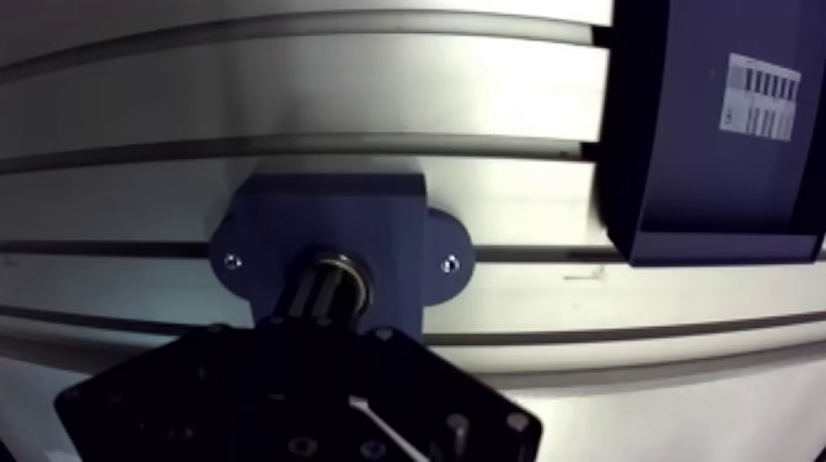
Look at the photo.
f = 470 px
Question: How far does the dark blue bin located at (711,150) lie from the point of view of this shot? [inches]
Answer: 7.1 inches.

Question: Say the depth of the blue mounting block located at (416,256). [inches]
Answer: 7.2 inches.

